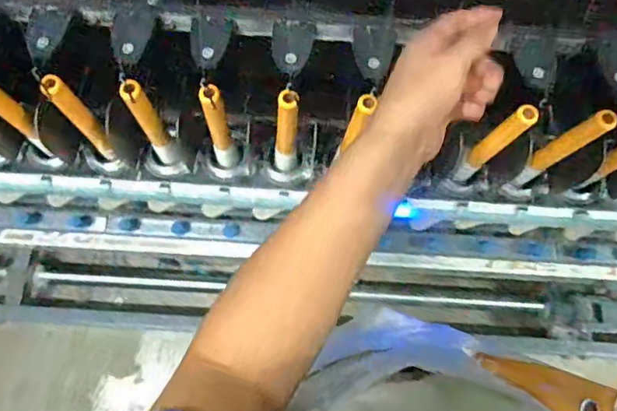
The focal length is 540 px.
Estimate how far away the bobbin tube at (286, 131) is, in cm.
56.4
